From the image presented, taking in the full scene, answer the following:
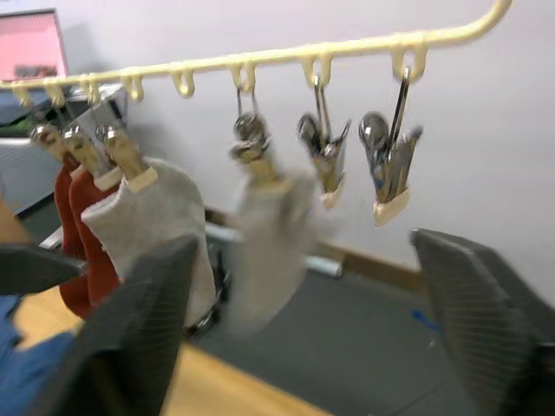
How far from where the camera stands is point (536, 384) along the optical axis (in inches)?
2.43

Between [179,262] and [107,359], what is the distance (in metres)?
0.028

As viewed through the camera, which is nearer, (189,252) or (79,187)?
(189,252)

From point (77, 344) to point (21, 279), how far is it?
0.113 m

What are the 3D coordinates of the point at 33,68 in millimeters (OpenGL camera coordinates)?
(-806, 451, -1095)

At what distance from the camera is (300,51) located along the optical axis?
167mm

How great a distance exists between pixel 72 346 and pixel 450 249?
0.087 m

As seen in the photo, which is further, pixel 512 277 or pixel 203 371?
pixel 203 371

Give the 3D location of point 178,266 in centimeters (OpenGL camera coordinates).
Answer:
(-2.5, -1.5, -8.5)

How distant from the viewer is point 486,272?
0.072 m

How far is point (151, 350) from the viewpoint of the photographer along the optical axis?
71 millimetres

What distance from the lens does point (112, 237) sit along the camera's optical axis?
243 millimetres

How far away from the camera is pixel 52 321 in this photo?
0.396 meters

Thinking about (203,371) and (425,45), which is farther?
(203,371)

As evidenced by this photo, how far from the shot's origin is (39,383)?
324 millimetres

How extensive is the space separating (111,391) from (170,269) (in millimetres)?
27

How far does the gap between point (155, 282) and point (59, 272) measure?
10.9cm

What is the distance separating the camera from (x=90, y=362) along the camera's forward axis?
6.1 cm

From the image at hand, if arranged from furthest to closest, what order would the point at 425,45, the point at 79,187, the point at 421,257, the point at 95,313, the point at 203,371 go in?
the point at 203,371 > the point at 79,187 > the point at 425,45 > the point at 421,257 > the point at 95,313

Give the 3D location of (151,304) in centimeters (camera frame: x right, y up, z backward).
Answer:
(-2.7, -2.1, -7.0)

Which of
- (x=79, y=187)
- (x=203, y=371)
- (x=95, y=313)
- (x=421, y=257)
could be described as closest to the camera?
(x=95, y=313)

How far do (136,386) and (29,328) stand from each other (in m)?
0.425

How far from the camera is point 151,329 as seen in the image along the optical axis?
0.070m
